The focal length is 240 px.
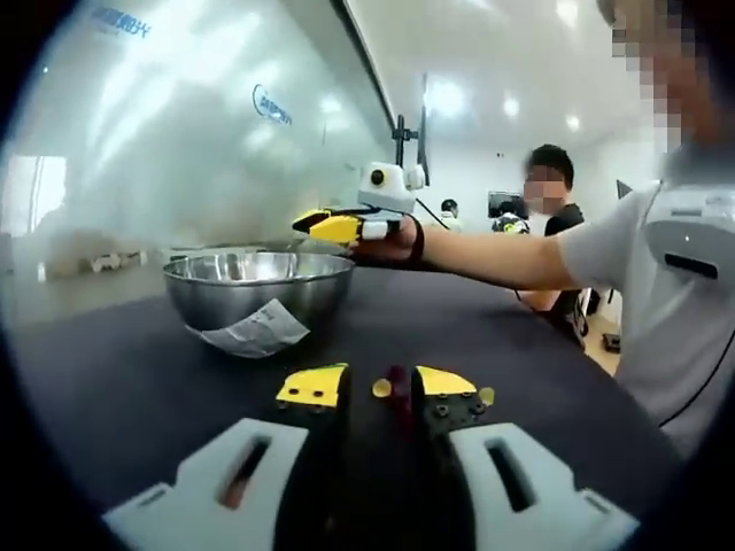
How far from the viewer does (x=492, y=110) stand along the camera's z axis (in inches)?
91.30

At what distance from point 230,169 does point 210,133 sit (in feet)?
0.428

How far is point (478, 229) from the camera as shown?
3.630 meters

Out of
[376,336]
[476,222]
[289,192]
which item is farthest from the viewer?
[476,222]

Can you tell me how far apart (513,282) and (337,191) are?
49.28 inches

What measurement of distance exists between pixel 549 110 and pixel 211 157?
329.8cm

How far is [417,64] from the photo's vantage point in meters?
1.675

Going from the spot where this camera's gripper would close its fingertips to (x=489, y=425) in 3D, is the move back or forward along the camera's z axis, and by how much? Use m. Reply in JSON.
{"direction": "back", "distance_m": 0.065}

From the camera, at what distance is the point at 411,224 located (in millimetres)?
356

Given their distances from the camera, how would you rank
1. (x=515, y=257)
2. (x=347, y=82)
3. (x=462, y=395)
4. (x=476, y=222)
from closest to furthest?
(x=462, y=395), (x=515, y=257), (x=347, y=82), (x=476, y=222)

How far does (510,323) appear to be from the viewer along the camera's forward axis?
33.7 cm

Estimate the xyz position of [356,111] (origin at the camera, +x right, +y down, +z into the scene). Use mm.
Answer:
(-127, -1112, 1499)

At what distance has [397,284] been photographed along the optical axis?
614mm

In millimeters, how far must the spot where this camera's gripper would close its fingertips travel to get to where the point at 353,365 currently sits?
109

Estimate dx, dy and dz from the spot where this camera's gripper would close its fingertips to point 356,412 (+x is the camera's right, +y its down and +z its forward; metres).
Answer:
(-0.010, 0.057, 0.030)

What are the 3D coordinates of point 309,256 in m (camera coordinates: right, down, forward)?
(-0.088, -0.013, 0.322)

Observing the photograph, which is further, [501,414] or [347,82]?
[347,82]

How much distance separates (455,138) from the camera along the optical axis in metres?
3.424

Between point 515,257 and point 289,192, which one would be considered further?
point 289,192

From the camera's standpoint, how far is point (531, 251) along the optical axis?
1.056ft

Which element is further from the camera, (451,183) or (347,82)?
(451,183)

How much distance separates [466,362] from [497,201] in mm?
3269

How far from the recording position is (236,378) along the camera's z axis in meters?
0.171

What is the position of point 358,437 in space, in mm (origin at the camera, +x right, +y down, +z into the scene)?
(-10, 111, 128)

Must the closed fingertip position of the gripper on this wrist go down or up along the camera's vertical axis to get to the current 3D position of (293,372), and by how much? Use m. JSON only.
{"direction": "down", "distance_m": 0.047}

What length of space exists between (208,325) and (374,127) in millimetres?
2335

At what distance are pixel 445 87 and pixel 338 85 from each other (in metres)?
1.618
